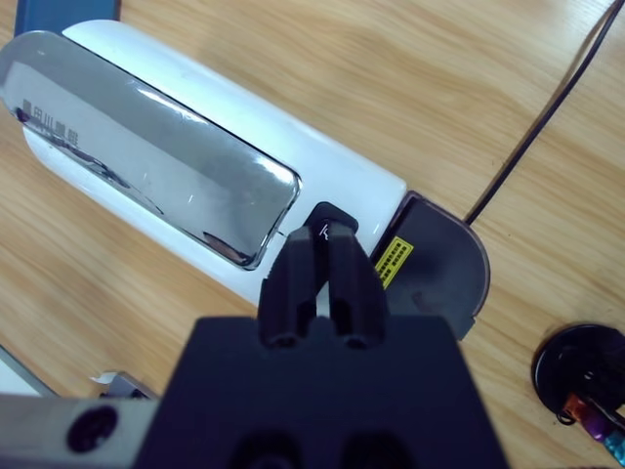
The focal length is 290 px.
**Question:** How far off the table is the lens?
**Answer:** Approx. 34.2 centimetres.

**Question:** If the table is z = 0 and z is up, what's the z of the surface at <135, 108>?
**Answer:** Approx. 22.0 centimetres.

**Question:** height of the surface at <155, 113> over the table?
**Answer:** Approx. 21.9 centimetres.

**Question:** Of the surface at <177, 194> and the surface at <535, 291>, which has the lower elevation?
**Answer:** The surface at <535, 291>.

